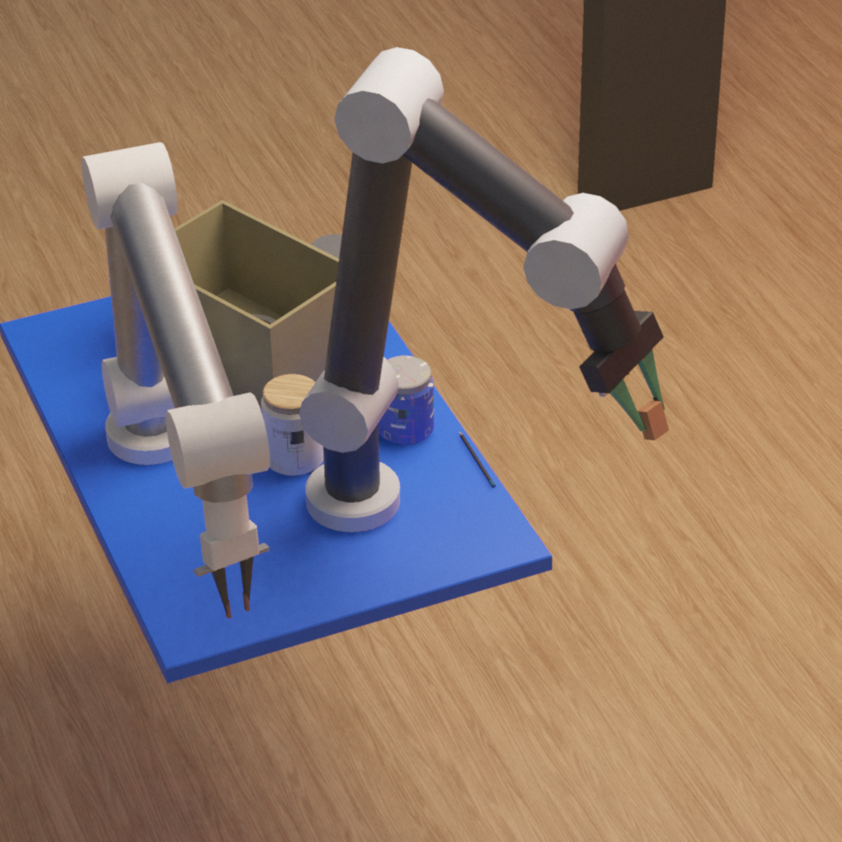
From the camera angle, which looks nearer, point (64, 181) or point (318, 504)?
point (318, 504)

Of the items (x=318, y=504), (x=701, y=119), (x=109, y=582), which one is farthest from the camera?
(x=701, y=119)

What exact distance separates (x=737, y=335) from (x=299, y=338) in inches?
64.38

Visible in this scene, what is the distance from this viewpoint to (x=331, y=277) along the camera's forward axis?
3.843 m

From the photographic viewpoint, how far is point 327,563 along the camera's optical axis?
3.520m

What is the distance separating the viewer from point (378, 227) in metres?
3.249

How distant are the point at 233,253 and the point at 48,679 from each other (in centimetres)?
90.0

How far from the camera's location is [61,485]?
15.716 ft

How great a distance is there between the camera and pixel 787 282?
17.357 ft

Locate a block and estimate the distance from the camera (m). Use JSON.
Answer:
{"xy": [653, 420], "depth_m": 3.301}

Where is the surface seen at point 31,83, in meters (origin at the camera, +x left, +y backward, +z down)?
(0.945, -5.976, -0.819)

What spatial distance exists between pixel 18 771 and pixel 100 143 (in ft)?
6.560

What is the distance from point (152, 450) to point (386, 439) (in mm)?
353

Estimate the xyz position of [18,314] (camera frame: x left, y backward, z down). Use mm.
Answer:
(857, -5233, -226)

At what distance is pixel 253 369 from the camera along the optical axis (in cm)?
376.1

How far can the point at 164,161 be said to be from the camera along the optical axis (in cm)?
339.4

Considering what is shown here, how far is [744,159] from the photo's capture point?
5.672m

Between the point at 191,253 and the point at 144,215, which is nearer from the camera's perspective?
the point at 144,215
